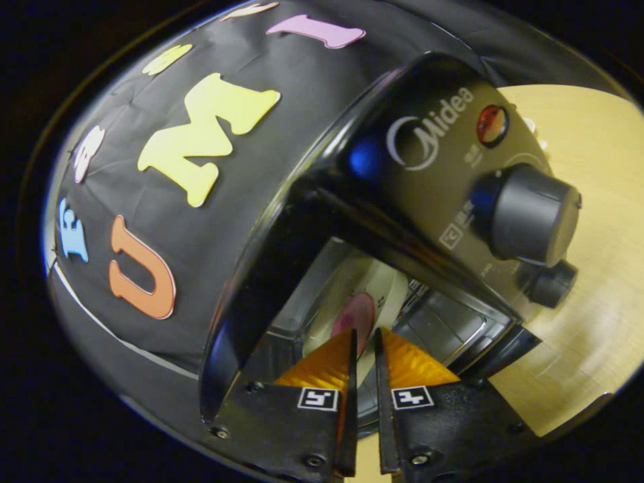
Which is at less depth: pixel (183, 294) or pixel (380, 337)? pixel (380, 337)
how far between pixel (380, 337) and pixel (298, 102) 20.6 in
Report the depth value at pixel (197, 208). 18.0 in
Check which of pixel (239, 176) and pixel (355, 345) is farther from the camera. pixel (239, 176)
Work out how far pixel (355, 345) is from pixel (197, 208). 19.6 in
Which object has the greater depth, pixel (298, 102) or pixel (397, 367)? pixel (298, 102)
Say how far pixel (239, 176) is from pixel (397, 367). 19.3 in
